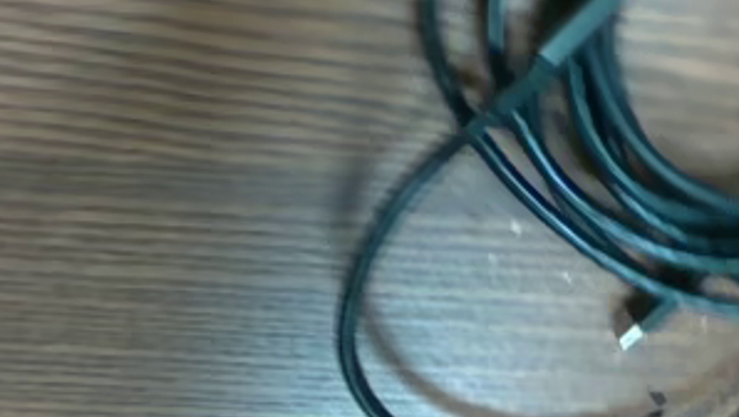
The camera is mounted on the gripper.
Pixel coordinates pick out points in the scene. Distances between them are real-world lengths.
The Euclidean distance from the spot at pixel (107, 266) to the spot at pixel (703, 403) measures 16.4 cm.
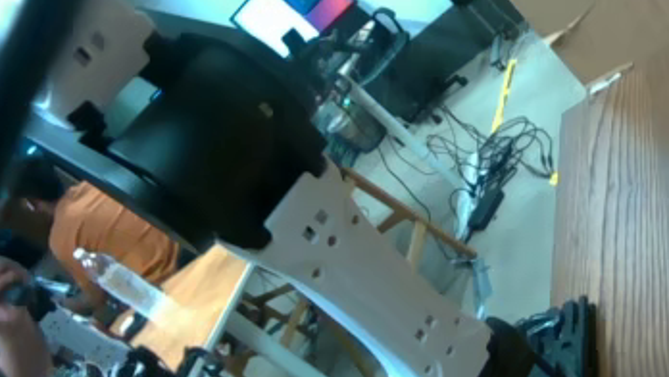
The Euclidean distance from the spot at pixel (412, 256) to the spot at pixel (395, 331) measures 212.0 cm.
